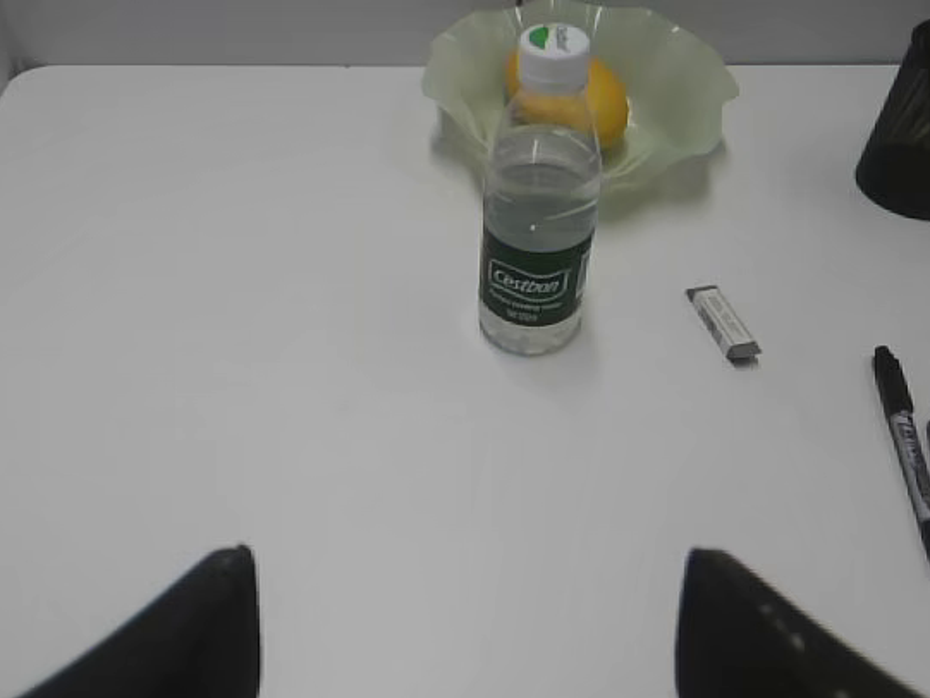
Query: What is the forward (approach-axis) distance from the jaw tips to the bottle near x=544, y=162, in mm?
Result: 308 mm.
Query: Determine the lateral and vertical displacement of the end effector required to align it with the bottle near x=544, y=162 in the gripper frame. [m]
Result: Right by 0.041 m, then up by 0.030 m.
